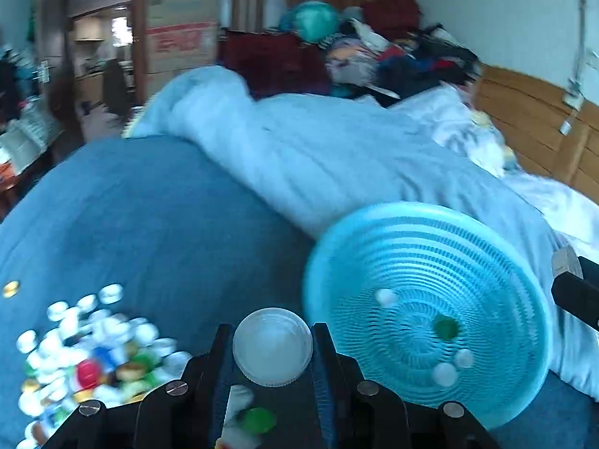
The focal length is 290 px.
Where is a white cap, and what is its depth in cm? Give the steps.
Position in the image: (272, 346)
Opposite edges: (272, 307), (272, 386)
Size in the image = 386 - 307 = 79 px
Real size ≈ 3.2 cm
Depth = focal length × real size / size in the image = 290 × 3.2 / 79 = 11.7 cm
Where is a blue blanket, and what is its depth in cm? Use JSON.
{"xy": [148, 215], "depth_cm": 60.3}
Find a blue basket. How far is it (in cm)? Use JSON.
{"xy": [447, 265], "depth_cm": 43.3}
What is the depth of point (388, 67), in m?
1.15
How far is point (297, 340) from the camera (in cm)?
11.1
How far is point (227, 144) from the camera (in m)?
0.69
